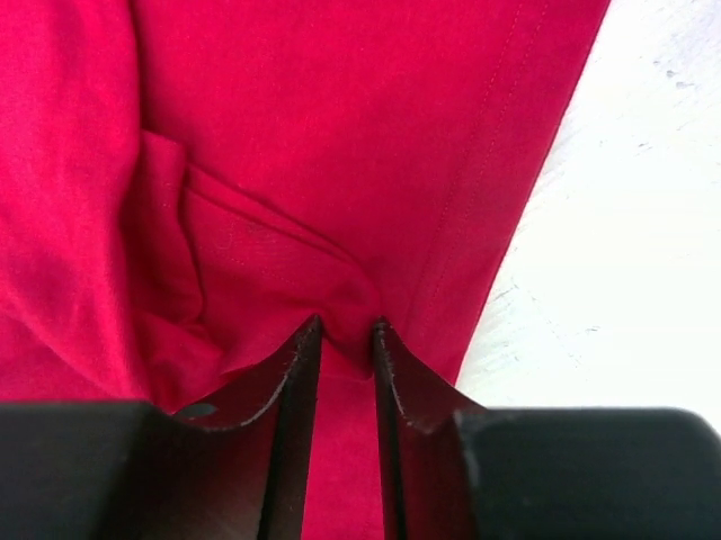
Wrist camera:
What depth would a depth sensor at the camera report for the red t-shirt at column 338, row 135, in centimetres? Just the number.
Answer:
13
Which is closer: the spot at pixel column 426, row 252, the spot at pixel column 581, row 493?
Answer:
spot at pixel column 581, row 493
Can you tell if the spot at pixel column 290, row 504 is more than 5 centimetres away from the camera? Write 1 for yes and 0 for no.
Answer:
1
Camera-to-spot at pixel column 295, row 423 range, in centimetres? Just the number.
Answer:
10
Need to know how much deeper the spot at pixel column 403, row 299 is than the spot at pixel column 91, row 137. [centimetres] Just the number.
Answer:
3
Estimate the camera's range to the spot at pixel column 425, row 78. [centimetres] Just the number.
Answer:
13
